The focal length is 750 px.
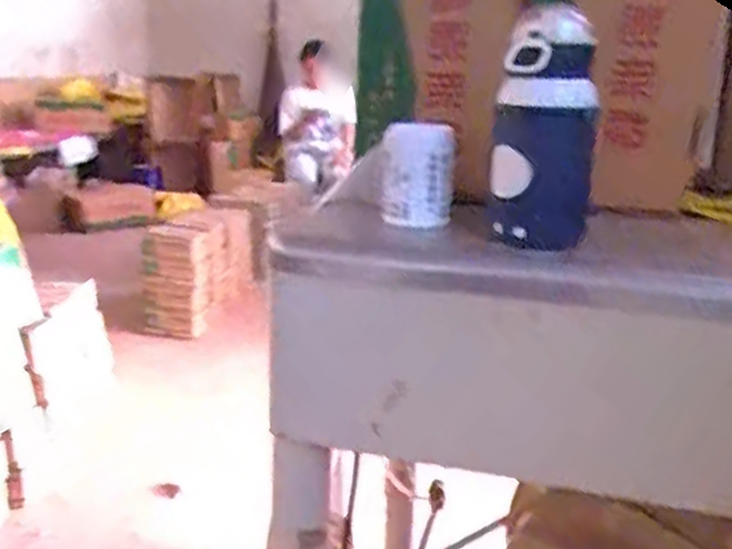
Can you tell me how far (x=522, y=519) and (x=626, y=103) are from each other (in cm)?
46.5

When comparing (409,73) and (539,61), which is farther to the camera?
(409,73)

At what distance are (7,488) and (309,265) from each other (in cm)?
124.6

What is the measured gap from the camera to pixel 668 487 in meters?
0.664

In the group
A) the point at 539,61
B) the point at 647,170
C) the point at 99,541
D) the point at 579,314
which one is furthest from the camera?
the point at 99,541

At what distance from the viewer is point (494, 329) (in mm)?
625

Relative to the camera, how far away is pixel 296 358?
0.689 m

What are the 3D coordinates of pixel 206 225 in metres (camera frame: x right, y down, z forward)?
(-0.502, -0.155, 2.365)

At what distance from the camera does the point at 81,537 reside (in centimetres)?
170.9

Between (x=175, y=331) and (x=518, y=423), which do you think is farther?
(x=175, y=331)

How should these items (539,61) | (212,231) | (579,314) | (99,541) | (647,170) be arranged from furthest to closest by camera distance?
(212,231) → (99,541) → (647,170) → (579,314) → (539,61)

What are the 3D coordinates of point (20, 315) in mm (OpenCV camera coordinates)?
(-733, 88, 1589)

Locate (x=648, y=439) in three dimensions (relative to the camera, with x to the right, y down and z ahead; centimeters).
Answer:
(24.8, 14.5, 66.1)

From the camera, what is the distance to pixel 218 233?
7.795 feet

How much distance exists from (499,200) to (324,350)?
0.667 feet

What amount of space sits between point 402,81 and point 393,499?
755 mm

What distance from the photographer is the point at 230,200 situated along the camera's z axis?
2658mm

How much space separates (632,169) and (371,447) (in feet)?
1.240

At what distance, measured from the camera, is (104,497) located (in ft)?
5.824

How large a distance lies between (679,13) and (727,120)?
12.3 centimetres

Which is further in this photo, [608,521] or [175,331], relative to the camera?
[175,331]

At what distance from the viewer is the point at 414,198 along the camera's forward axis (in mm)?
682

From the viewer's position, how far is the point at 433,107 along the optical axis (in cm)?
79.2
